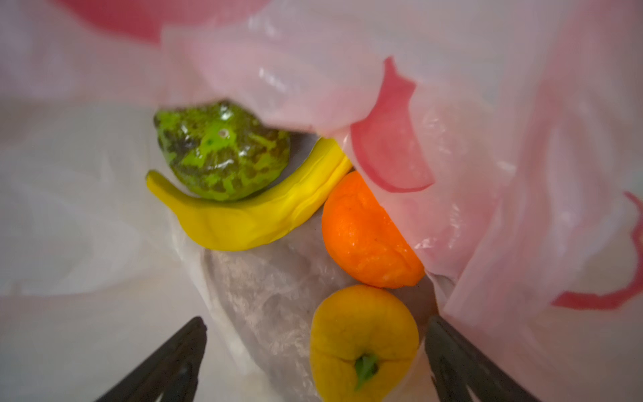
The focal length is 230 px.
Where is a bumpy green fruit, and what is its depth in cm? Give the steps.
Pixel: (226, 155)
Edges: (165, 159), (289, 142)
Size in the image = sqrt((289 - 165)**2 + (159 - 142)**2) = 125 px
Physical size ~ 7.4 cm
Depth = focal length * physical size / size in the image = 230 * 7.4 / 125 = 13.6 cm
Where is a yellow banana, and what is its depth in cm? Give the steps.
Pixel: (226, 226)
Edges: (175, 214), (336, 184)
Size in the image = sqrt((336 - 175)**2 + (214 - 184)**2) = 164 px
Physical size ~ 10.1 cm
Depth = focal length * physical size / size in the image = 230 * 10.1 / 164 = 14.2 cm
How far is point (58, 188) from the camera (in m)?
0.20
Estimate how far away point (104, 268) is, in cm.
17.9
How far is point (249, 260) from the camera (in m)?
0.17
